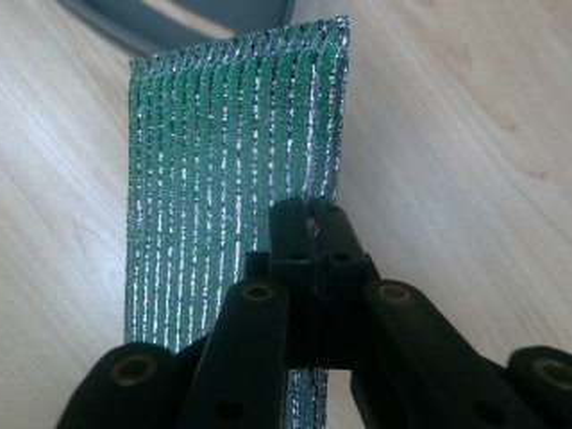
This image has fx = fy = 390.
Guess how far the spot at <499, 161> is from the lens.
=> About 9.0 inches
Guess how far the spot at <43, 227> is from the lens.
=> About 7.6 inches
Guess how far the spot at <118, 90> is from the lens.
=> About 7.6 inches
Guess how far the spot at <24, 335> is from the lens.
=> About 7.7 inches
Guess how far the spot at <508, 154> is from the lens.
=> About 9.0 inches
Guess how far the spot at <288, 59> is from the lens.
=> About 4.4 inches
